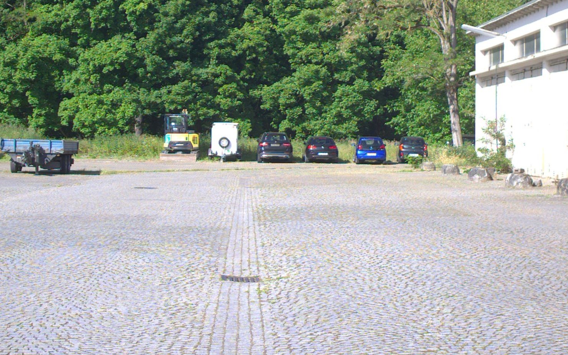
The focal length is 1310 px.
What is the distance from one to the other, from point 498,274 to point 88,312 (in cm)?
489

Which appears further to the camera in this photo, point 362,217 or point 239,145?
point 239,145

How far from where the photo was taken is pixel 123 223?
2290cm

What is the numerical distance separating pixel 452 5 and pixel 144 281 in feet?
154

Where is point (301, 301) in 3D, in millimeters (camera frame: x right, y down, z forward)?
(166, 1175, 12555)

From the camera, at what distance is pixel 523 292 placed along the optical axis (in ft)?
41.6

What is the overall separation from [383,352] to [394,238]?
32.8 ft

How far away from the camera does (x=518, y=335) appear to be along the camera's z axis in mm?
10042

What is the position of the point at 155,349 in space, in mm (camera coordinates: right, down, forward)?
(-942, 1250, 9643)

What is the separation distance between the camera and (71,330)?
412 inches

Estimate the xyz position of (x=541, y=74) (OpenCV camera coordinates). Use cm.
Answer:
(869, -347, 4439)

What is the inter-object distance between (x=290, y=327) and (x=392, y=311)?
3.80 ft

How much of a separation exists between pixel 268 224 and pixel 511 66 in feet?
85.1

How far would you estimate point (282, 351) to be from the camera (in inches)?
379

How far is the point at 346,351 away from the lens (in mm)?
9576

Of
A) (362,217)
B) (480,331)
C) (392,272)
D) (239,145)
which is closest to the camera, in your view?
(480,331)

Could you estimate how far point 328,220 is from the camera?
77.7ft

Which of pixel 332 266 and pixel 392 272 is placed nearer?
pixel 392 272

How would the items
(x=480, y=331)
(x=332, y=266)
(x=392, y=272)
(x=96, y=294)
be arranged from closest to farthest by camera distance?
1. (x=480, y=331)
2. (x=96, y=294)
3. (x=392, y=272)
4. (x=332, y=266)

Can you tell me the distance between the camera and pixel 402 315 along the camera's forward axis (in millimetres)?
11372

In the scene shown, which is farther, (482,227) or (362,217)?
(362,217)

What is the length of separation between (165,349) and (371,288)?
4.06 m

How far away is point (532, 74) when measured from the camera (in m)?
46.0
